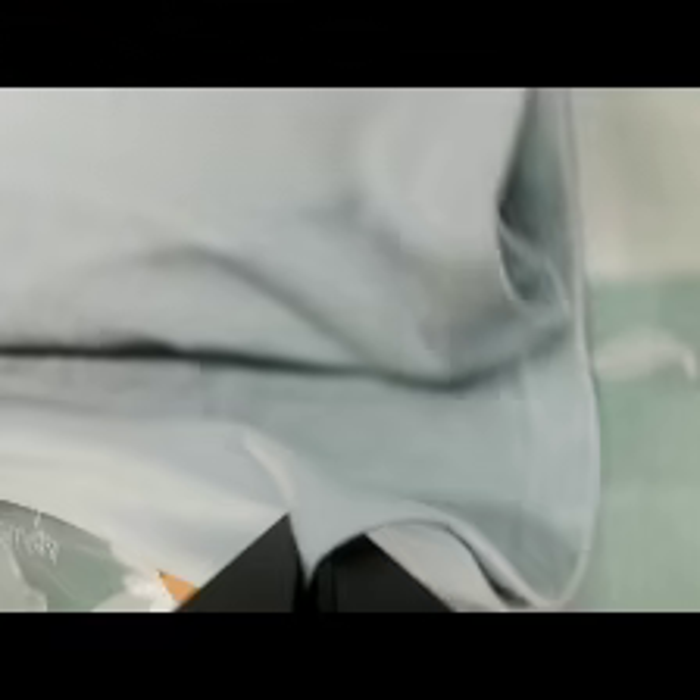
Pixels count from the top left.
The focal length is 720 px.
Query: In this picture, how far from the camera is point (682, 229)? [inches] A rough figure will do. Number only.
Result: 7
Query: I want to know how far point (242, 573) is from the camera. [inches] A rough figure will do. Number only.
Result: 6
Query: From this vantage point, how far off is point (614, 226)? [inches] A rough figure will do. Number only.
Result: 7
Query: Could you estimate how far point (617, 260) is from the camera? [inches] A rough figure will do. Number only.
Result: 7
